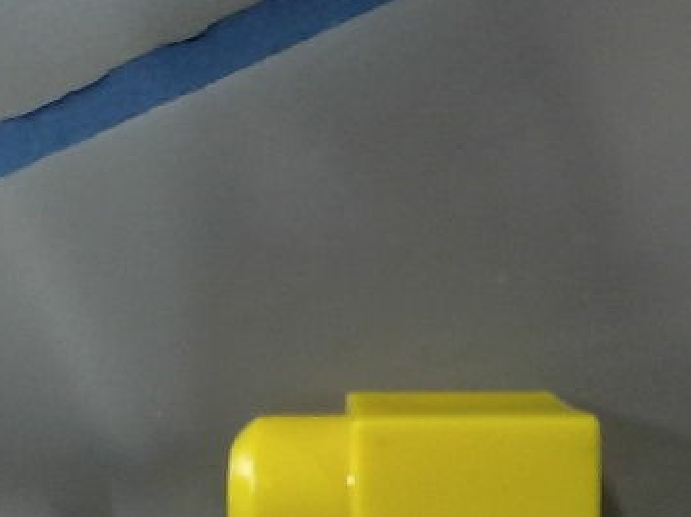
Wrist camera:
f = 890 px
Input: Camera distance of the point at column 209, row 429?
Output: Close to 166 millimeters.
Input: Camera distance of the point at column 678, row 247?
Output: Close to 169 millimeters.
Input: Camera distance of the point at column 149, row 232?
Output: Close to 166 millimeters.
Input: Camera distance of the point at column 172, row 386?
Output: Close to 166 millimeters.
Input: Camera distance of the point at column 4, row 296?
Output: Close to 165 millimeters.
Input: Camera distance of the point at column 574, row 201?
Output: Close to 169 millimeters.
